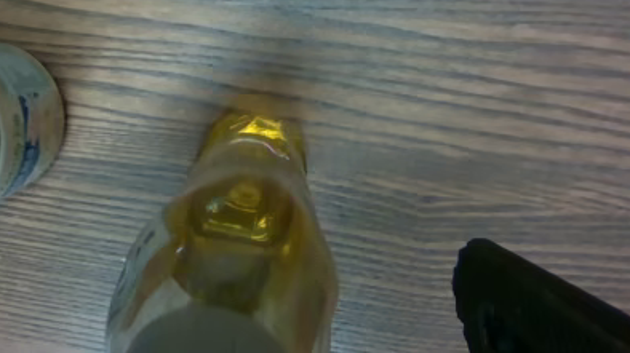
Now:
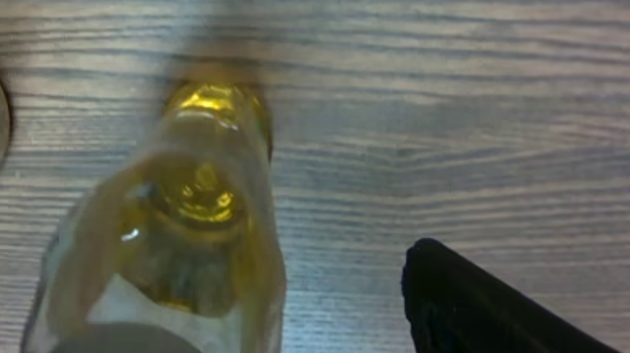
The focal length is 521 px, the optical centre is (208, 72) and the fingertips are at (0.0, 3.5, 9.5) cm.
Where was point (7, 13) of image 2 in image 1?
[74, 28]
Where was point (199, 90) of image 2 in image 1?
[251, 119]
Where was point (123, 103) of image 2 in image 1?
[170, 123]
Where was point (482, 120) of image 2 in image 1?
[505, 177]
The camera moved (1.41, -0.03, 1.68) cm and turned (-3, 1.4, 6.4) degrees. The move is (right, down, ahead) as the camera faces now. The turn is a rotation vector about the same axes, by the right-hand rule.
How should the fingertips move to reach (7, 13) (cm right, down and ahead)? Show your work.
Same point in image 1: (74, 28)
Lens distortion: small
Corrected for the turn = (74, 28) rotated by (3, -1.4, -6.4) degrees = (54, 16)
Shift in x = 54 - 7 = 47 px
Pixels from centre = 54 - 208 = -154 px
Depth = (focal length * move right - pixels from centre * move ahead) / shift = (521 * 1.41 - (-154) * 1.68) / 47 = (734.61 - (-258.72)) / 47 = 993.33 / 47 = 21.1 cm
Right of the camera = (x - centre x) * depth / focal length = (7 - 208) * 21.1 / 521 = -8.1 cm
Down from the camera = (y - centre y) * depth / focal length = (13 - 72) * 21.1 / 521 = -2.4 cm
From the fingertips = (right, down, depth) - fingertips = (-8.1, -2.4, 21.1) - (0.0, 3.5, 9.5) = (-8.1, -5.9, 11.6) cm
Is that point where the fingertips would close? no
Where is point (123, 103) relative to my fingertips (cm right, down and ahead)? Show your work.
Same point in image 1: (170, 123)
Lens distortion: small
Corrected for the turn = (170, 123) rotated by (3, -1.4, -6.4) degrees = (162, 100)
Shift in x = 162 - 123 = 39 px
Pixels from centre = 162 - 208 = -46 px
Depth = (focal length * move right - pixels from centre * move ahead) / shift = (521 * 1.41 - (-46) * 1.68) / 39 = (734.61 - (-77.28)) / 39 = 811.89 / 39 = 20.8 cm
Right of the camera = (x - centre x) * depth / focal length = (123 - 208) * 20.8 / 521 = -3.4 cm
Down from the camera = (y - centre y) * depth / focal length = (103 - 72) * 20.8 / 521 = 1.2 cm
From the fingertips = (right, down, depth) - fingertips = (-3.4, 1.2, 20.8) - (0.0, 3.5, 9.5) = (-3.4, -2.3, 11.3) cm
Is that point where the fingertips would close? no
